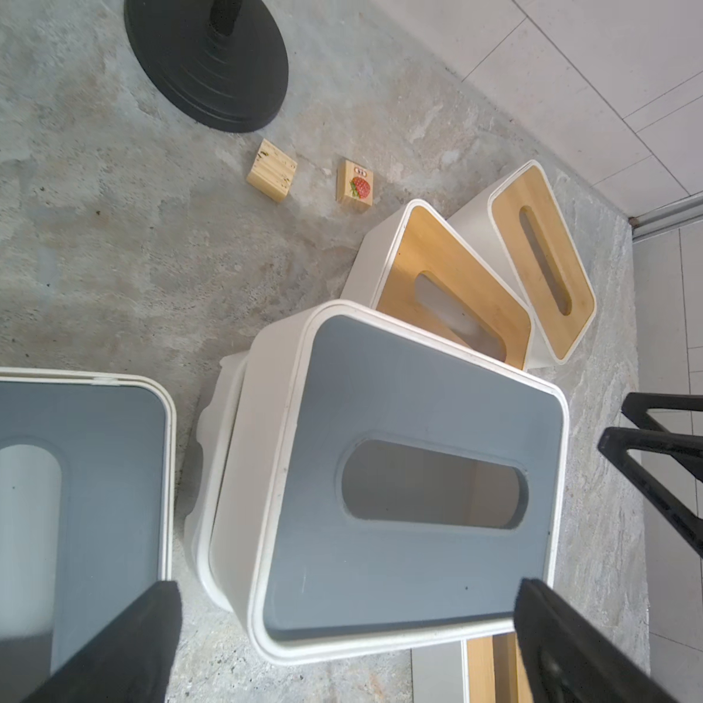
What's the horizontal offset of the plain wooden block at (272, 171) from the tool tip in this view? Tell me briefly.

I'd say 5.9 cm to the left.

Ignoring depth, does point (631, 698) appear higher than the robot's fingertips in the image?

No.

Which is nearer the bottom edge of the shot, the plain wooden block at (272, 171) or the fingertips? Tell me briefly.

The fingertips are closer to the bottom edge than the plain wooden block at (272, 171).

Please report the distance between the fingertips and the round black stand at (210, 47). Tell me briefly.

That's about 32.9 cm.

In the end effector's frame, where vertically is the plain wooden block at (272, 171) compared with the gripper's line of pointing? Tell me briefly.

Should be 7.9 cm up.

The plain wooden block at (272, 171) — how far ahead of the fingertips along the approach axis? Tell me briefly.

I'd say 25.7 cm.

